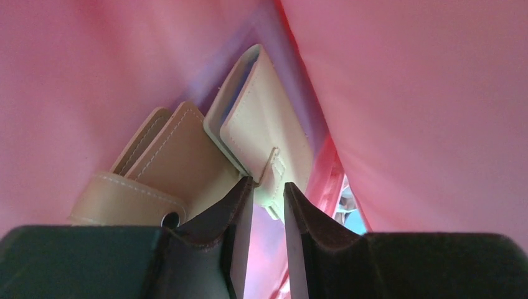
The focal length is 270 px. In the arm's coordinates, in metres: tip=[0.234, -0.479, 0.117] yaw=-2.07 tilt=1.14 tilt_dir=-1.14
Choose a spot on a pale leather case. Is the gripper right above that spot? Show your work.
Pale leather case: pixel (261, 131)
Spot straight below the gripper: (261, 184)
Offset right in the picture ≈ -0.002 m
Offset up in the picture ≈ 0.030 m
Picture right, in the arm's axes = (cos(yaw), sin(yaw)) = (cos(-2.07), sin(-2.07)) = (-0.479, -0.878)
Picture up, in the arm's axes = (-sin(yaw), cos(yaw)) = (0.878, -0.479)
Move = offset right * picture right + offset up * picture up = -0.002 * (-0.479, -0.878) + 0.030 * (0.878, -0.479) = (0.027, -0.013) m
Goal = tip + move = (0.234, -0.479) + (0.027, -0.013) = (0.261, -0.492) m
Length of the move = sqrt(0.027^2 + (-0.013)^2) = 0.030 m
Lined up (within 0.02 m)? 0.030 >= 0.02, so no
